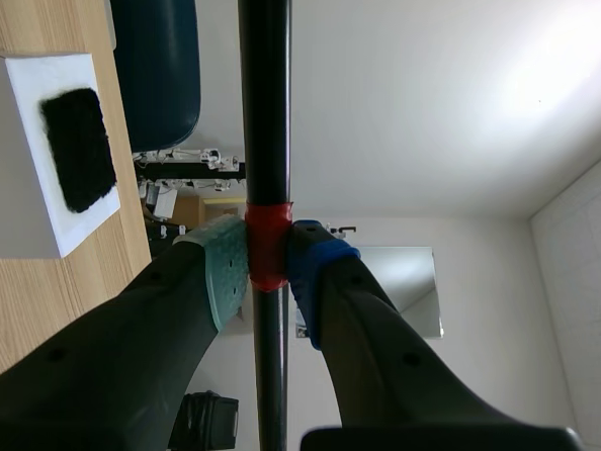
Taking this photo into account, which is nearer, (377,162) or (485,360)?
(377,162)

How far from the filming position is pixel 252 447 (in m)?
2.366

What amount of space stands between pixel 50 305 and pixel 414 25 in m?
1.382

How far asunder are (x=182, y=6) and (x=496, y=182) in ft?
7.100

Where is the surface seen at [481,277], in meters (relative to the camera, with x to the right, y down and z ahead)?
(1.232, 0.356, 2.682)

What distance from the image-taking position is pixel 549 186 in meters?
2.364

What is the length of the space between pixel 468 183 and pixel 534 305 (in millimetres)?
987

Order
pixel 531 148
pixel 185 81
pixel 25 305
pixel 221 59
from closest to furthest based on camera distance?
1. pixel 25 305
2. pixel 185 81
3. pixel 221 59
4. pixel 531 148

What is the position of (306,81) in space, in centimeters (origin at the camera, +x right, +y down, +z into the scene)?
(2.3, -59.1, 161.1)

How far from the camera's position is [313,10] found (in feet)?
4.294

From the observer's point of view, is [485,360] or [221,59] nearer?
[221,59]

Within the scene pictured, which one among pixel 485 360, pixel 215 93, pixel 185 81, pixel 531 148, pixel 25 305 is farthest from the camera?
pixel 485 360

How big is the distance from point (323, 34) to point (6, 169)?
130.6 centimetres

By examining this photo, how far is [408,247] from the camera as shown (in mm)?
2786

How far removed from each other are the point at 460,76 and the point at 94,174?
1.567 m

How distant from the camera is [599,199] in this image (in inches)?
82.42

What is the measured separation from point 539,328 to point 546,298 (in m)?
0.207

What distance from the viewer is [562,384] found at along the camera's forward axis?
241.6 cm

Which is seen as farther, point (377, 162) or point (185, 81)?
point (377, 162)

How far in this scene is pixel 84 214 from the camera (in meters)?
0.357

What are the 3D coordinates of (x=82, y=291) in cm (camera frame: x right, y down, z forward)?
(-27.2, 8.3, 49.4)

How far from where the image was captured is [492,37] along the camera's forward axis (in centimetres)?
139.0

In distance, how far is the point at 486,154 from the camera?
2.065 metres
